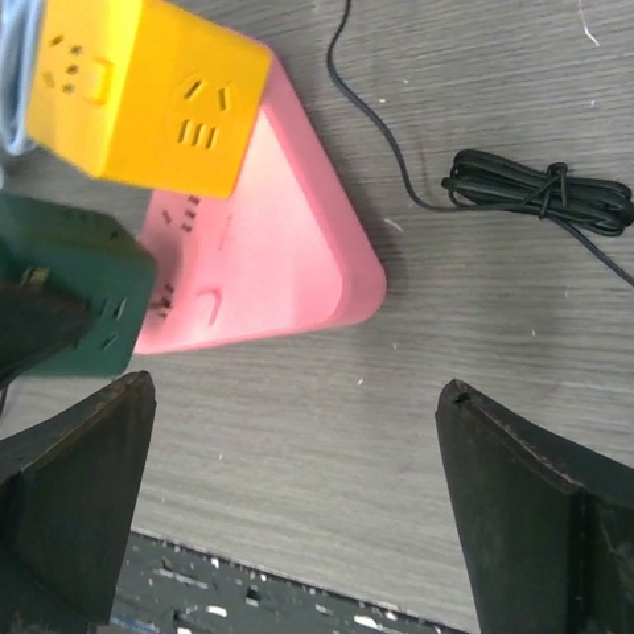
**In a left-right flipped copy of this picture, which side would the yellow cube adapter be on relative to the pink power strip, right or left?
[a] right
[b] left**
a

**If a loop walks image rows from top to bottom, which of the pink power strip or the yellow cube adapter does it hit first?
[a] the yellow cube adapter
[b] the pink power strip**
a

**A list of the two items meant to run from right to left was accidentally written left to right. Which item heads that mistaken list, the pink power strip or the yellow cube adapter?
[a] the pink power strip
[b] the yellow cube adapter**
b

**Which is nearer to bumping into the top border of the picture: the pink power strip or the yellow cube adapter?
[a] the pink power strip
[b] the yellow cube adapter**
b

